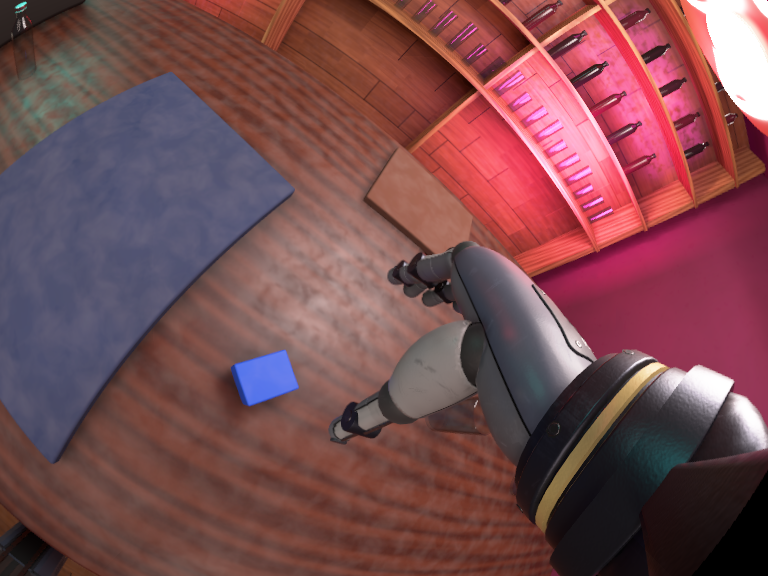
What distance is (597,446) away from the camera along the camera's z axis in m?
0.045

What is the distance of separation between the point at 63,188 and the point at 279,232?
1.354ft

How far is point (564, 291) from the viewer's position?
7.579 ft

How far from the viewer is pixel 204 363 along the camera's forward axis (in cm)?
36.6

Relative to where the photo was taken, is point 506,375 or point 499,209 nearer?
point 506,375

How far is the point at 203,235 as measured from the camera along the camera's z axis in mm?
393

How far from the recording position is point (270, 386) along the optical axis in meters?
0.370

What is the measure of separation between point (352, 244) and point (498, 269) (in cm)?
50.6

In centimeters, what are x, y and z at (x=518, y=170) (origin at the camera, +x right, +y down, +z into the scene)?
(106.4, -92.9, 205.2)

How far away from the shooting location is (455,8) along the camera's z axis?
1.239 metres

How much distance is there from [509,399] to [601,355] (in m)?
2.274

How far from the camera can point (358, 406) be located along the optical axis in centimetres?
13.9

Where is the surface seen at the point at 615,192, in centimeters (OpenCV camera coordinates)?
(188.1, -77.6, 180.5)

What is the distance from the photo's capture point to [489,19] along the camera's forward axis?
1.231m

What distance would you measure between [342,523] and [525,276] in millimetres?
510

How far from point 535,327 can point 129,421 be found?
46.8 centimetres

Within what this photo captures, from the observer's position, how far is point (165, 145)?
380mm

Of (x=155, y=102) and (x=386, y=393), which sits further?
(x=155, y=102)

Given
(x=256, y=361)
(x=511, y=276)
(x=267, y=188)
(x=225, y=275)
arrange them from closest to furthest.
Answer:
(x=511, y=276) < (x=256, y=361) < (x=225, y=275) < (x=267, y=188)

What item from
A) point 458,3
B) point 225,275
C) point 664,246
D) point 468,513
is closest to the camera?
point 225,275

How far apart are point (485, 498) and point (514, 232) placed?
2.413 metres

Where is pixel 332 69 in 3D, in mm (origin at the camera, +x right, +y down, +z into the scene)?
(-397, -1683, 1829)

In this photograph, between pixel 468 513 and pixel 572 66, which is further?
pixel 572 66
